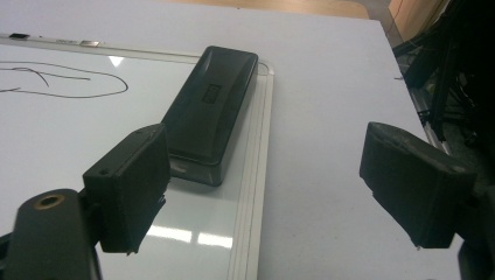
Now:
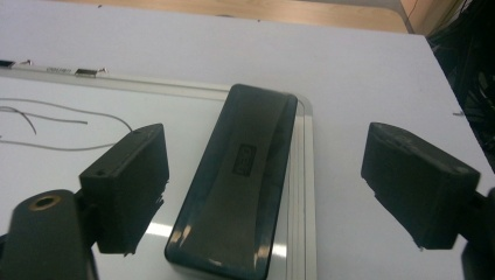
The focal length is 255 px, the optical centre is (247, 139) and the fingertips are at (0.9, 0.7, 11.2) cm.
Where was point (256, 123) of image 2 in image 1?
[223, 71]
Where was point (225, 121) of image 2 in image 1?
[199, 70]
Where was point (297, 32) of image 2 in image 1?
[270, 17]
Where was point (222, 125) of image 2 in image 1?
[196, 72]
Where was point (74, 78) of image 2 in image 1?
[79, 47]
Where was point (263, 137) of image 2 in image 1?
[227, 80]
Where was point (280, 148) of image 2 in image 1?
[240, 87]
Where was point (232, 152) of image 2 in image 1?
[203, 88]
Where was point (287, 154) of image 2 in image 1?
[245, 91]
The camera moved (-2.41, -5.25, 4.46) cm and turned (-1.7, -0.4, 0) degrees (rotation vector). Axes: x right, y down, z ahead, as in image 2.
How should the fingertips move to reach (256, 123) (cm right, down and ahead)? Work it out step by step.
Same point in image 1: (223, 71)
Lens distortion: small
Without the rotation = (223, 71) rotated by (1.7, 0.4, 0) degrees = (225, 63)
Shift in y = 63 - 123 = -60 px
Pixels from centre = 63 - 139 = -76 px
Depth = (focal length * move down - pixels from centre * move ahead) / shift = (255 * (-5.25) - (-76) * 4.46) / (-60) = (-1338.75 - (-338.96)) / (-60) = -999.79 / (-60) = 16.7 cm
Right of the camera = (x - centre x) * depth / focal length = (256 - 247) * 16.7 / 255 = 0.6 cm
Down from the camera = (y - centre y) * depth / focal length = (123 - 139) * 16.7 / 255 = -1.0 cm
Offset = (right, down, depth) - fingertips = (0.6, -1.0, 16.7) - (0.9, 0.7, 11.2) = (-0.3, -1.7, 5.5) cm
Would closing now pinch that exact spot? no
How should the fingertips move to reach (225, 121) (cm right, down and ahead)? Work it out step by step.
Same point in image 1: (199, 70)
Lens distortion: small
Without the rotation = (199, 70) rotated by (1.7, 0.4, 0) degrees = (200, 62)
Shift in y = 62 - 121 = -59 px
Pixels from centre = 62 - 139 = -77 px
Depth = (focal length * move down - pixels from centre * move ahead) / shift = (255 * (-5.25) - (-77) * 4.46) / (-59) = (-1338.75 - (-343.42)) / (-59) = -995.33 / (-59) = 16.9 cm
Right of the camera = (x - centre x) * depth / focal length = (225 - 247) * 16.9 / 255 = -1.5 cm
Down from the camera = (y - centre y) * depth / focal length = (121 - 139) * 16.9 / 255 = -1.2 cm
Offset = (right, down, depth) - fingertips = (-1.5, -1.2, 16.9) - (0.9, 0.7, 11.2) = (-2.4, -1.9, 5.7) cm
Would closing now pinch that exact spot? no
